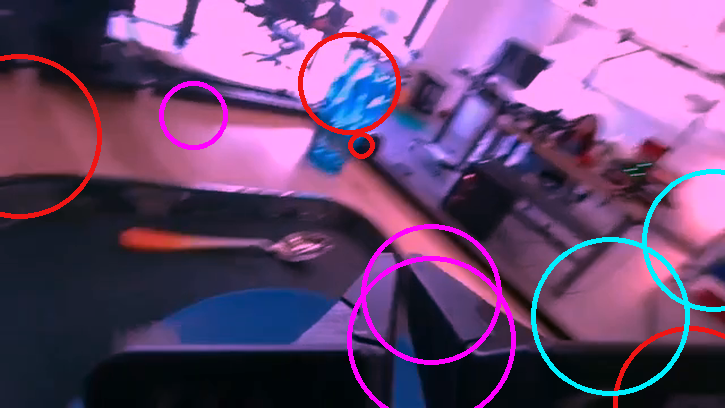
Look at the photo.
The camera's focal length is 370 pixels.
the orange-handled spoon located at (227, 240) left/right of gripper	Left
